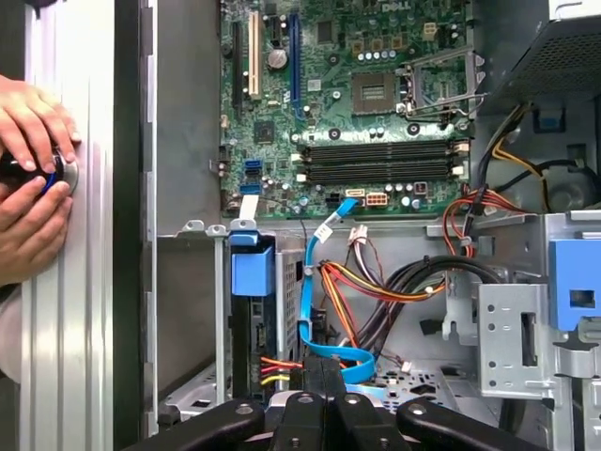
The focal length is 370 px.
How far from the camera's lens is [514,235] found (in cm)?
23.8

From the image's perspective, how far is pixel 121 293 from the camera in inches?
9.08

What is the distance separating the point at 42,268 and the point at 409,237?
0.426 m

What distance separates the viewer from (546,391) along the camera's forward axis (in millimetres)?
193

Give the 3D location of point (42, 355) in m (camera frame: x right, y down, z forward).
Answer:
(-0.312, 0.152, 0.444)

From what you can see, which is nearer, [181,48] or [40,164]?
[181,48]

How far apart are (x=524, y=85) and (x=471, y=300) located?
0.171m

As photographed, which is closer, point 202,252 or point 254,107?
point 202,252

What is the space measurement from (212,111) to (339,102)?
5.05 inches

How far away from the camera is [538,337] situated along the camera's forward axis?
0.193 meters

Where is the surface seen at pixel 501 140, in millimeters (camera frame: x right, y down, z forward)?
(172, -77, 315)

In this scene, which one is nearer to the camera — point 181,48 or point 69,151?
point 181,48

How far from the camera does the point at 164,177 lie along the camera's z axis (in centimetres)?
29.4

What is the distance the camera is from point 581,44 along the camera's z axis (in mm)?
224

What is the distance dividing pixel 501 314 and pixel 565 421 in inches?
2.49

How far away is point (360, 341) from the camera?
29.7 cm

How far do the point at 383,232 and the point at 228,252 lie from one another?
175 mm

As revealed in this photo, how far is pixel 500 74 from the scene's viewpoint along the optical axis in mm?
282

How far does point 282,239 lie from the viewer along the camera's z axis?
0.254 metres

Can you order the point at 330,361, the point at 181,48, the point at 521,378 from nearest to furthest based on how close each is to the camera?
1. the point at 330,361
2. the point at 521,378
3. the point at 181,48

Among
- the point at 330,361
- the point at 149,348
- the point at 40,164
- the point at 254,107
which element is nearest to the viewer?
the point at 330,361

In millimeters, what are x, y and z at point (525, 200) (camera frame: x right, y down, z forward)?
(205, -27, 336)

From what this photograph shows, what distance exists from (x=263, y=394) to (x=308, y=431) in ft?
0.498
